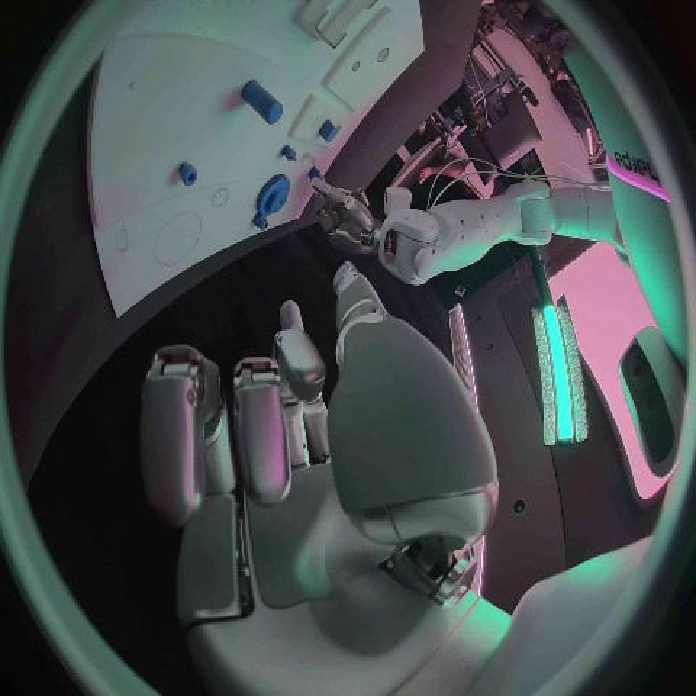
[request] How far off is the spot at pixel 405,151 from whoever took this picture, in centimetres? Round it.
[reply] 126 cm from the camera.
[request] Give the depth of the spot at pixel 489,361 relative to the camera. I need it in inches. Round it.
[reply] Close to 61 in.
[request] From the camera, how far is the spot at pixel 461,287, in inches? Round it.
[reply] Close to 96 in.
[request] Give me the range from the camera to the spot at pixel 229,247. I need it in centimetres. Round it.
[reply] About 28 cm from the camera.
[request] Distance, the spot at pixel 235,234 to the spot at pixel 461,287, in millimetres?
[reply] Estimated: 2923 mm.
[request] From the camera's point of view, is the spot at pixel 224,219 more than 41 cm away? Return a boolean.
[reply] false
